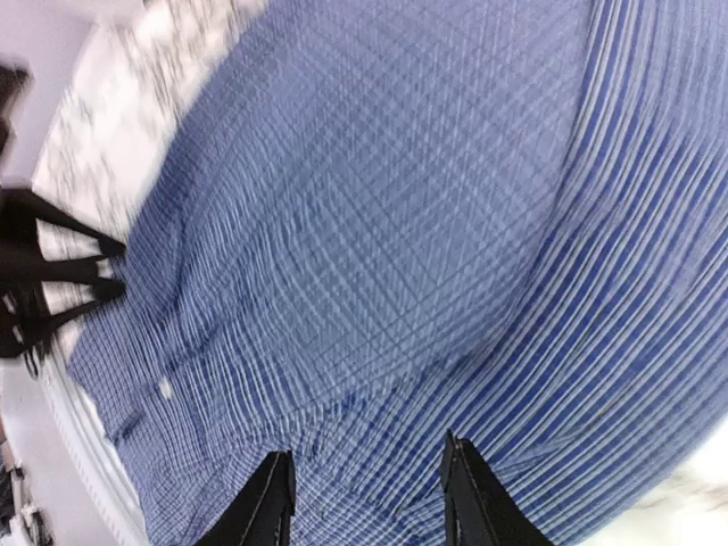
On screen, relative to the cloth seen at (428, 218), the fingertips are lower.
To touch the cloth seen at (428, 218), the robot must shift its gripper 31 mm right, 35 mm up and 98 mm forward.
